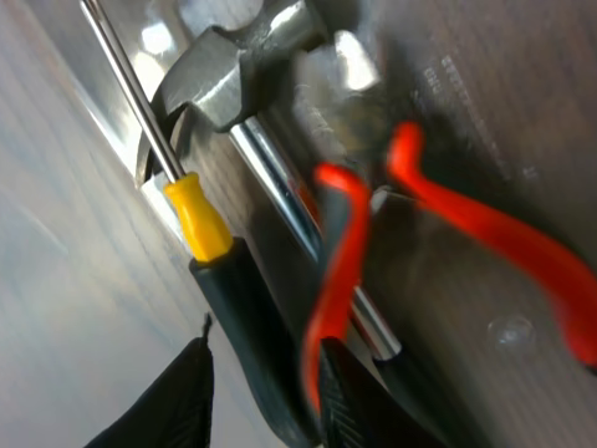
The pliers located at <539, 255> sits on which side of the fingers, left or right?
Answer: right
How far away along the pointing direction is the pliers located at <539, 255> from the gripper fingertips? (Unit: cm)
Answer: approximately 2.1 centimetres
